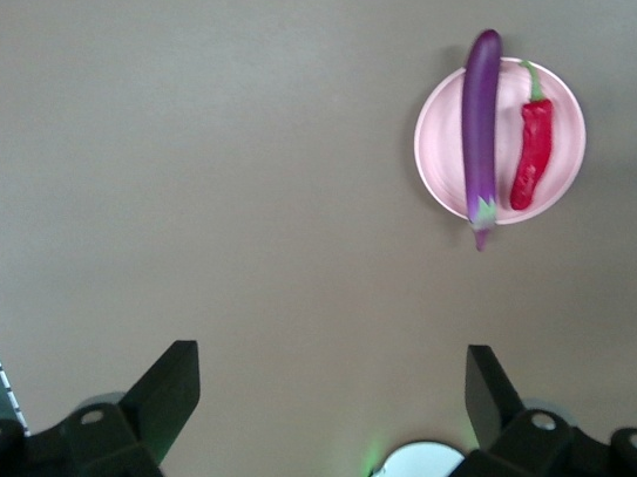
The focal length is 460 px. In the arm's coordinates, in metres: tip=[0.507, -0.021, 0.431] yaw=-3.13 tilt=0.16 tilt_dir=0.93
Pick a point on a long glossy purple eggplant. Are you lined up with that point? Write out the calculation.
Long glossy purple eggplant: pixel (483, 61)
Going straight down, the gripper lands at: (385, 176)
Error right in the picture ≈ 0.109 m
Error up in the picture ≈ 0.135 m
Picture right, in the arm's axes = (cos(yaw), sin(yaw)) = (cos(-3.13), sin(-3.13)) = (-1.000, -0.012)
Picture up, in the arm's axes = (-sin(yaw), cos(yaw)) = (0.012, -1.000)
Move = error right × picture right + error up × picture up = 0.109 × (-1.000, -0.012) + 0.135 × (0.012, -1.000) = (-0.107, -0.136) m
Target = tip + move = (0.507, -0.021) + (-0.107, -0.136) = (0.400, -0.157) m
Length of the move = √((-0.107)² + (-0.136)²) = 0.173 m
Lined up (within 0.02 m)? 0.173 ≥ 0.02, so no
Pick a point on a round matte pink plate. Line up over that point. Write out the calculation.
Round matte pink plate: pixel (440, 122)
Going straight down, the gripper lands at: (385, 176)
Error right in the picture ≈ 0.068 m
Error up in the picture ≈ 0.069 m
Picture right, in the arm's axes = (cos(yaw), sin(yaw)) = (cos(-3.13), sin(-3.13)) = (-1.000, -0.012)
Picture up, in the arm's axes = (-sin(yaw), cos(yaw)) = (0.012, -1.000)
Move = error right × picture right + error up × picture up = 0.068 × (-1.000, -0.012) + 0.069 × (0.012, -1.000) = (-0.067, -0.070) m
Target = tip + move = (0.507, -0.021) + (-0.067, -0.070) = (0.440, -0.091) m
Length of the move = √((-0.067)² + (-0.070)²) = 0.097 m
Already lined up (within 0.02 m)? 0.097 ≥ 0.02, so no
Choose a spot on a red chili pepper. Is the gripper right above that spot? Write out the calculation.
Red chili pepper: pixel (539, 110)
Going straight down, the gripper lands at: (385, 176)
Error right in the picture ≈ 0.175 m
Error up in the picture ≈ 0.082 m
Picture right, in the arm's axes = (cos(yaw), sin(yaw)) = (cos(-3.13), sin(-3.13)) = (-1.000, -0.012)
Picture up, in the arm's axes = (-sin(yaw), cos(yaw)) = (0.012, -1.000)
Move = error right × picture right + error up × picture up = 0.175 × (-1.000, -0.012) + 0.082 × (0.012, -1.000) = (-0.174, -0.084) m
Target = tip + move = (0.507, -0.021) + (-0.174, -0.084) = (0.333, -0.105) m
Length of the move = √((-0.174)² + (-0.084)²) = 0.193 m
Lined up (within 0.02 m)? 0.193 ≥ 0.02, so no
